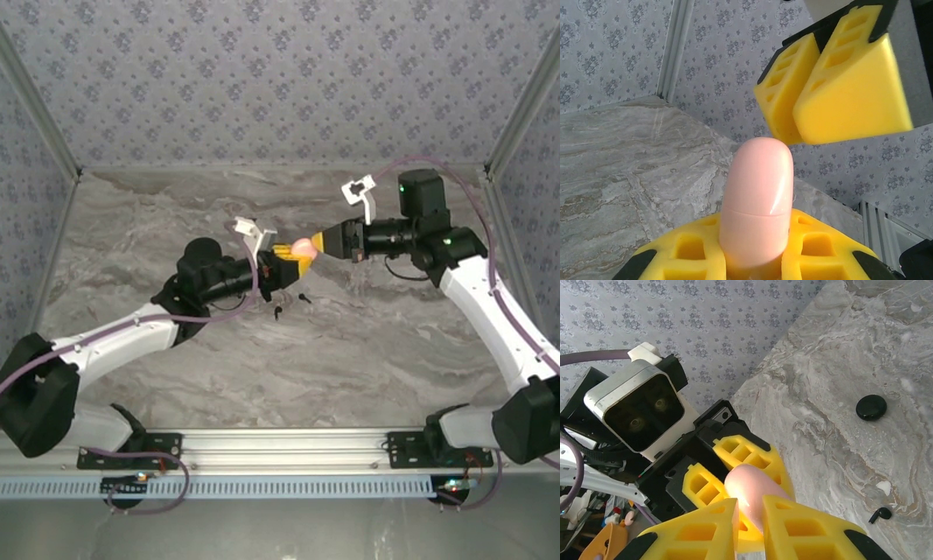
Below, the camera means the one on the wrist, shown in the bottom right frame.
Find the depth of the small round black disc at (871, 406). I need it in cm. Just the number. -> 38.6
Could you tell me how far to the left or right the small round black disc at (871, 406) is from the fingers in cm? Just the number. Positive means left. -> -21.0
